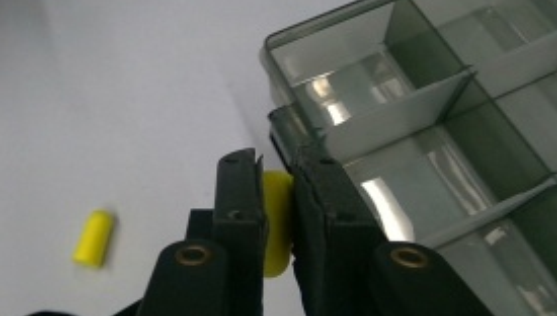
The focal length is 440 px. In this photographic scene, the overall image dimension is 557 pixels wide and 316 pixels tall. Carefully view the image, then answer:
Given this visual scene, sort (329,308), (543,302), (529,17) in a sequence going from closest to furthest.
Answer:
1. (329,308)
2. (543,302)
3. (529,17)

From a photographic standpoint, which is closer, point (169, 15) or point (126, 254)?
point (126, 254)

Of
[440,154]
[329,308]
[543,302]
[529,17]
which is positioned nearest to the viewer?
[329,308]

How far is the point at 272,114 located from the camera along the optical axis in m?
0.18

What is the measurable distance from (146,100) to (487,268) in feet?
0.56

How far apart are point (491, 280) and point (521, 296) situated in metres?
0.01

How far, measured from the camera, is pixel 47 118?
0.22 meters

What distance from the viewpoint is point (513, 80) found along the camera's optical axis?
20.5cm

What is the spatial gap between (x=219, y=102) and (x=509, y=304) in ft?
0.49

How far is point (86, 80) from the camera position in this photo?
0.23 meters

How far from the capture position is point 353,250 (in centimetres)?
7.2

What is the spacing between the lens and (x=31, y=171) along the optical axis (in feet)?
0.68

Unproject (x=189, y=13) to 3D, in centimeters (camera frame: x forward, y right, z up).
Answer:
(24.3, -5.1, 8.2)

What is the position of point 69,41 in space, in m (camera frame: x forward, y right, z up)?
(0.239, -0.119, 0.067)

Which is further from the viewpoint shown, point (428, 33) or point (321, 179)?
point (428, 33)

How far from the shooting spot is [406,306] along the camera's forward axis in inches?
2.27

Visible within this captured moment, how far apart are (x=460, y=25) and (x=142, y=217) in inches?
7.24

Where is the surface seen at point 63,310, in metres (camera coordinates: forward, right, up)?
(0.180, -0.092, -0.066)

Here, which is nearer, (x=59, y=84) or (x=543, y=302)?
(x=543, y=302)

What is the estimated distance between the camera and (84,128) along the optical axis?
215mm

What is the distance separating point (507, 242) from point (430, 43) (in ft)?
0.28

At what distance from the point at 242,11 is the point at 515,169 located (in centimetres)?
15.4

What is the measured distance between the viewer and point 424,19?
18.7 cm
